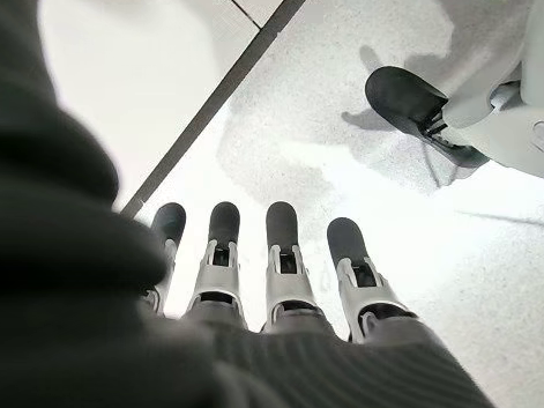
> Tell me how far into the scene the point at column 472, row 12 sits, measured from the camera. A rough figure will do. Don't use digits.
Four hundred fifty-eight millimetres.
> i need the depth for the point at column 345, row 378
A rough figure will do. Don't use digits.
Sixty-two millimetres.
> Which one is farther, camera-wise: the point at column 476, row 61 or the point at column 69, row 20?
The point at column 476, row 61.
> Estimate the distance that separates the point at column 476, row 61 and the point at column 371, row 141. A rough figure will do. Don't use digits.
One hundred forty-eight millimetres.
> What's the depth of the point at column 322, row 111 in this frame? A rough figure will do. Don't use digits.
Five hundred sixteen millimetres.
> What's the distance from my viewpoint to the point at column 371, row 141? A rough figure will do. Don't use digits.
Five hundred four millimetres.
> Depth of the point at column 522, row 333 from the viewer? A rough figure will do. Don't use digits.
Four hundred seventy-six millimetres.
